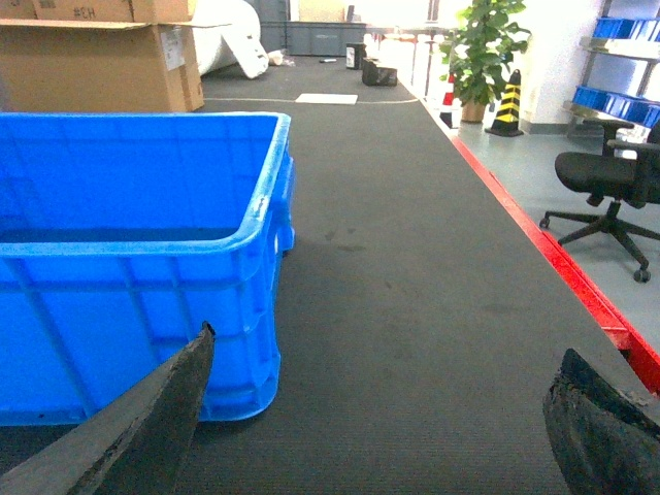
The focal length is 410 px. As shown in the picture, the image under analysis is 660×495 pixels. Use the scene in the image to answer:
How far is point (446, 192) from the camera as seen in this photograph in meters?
0.769

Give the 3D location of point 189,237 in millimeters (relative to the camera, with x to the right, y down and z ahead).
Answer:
(-199, -24, 557)

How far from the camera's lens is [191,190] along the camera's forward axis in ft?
1.816

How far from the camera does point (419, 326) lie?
43.7 cm

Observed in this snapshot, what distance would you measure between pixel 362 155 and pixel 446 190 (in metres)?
0.245

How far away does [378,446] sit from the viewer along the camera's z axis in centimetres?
32.1

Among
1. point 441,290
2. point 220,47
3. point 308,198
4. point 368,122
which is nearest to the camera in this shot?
point 441,290

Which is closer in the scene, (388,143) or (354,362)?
(354,362)

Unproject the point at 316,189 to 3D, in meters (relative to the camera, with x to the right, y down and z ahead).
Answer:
(-0.039, -0.123, 0.764)

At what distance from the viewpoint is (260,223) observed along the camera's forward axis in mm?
270

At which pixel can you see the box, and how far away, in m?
[135,259], 0.247 m

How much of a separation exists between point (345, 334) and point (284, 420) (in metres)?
0.114

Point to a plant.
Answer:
[480, 53]

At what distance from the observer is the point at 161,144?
0.521 m

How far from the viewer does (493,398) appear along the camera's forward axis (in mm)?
359

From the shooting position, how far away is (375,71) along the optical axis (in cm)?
172.7

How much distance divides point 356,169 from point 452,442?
2.065 ft

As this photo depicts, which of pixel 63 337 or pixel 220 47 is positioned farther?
pixel 220 47

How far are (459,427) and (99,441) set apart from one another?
1.051ft

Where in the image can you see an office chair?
(603, 180)
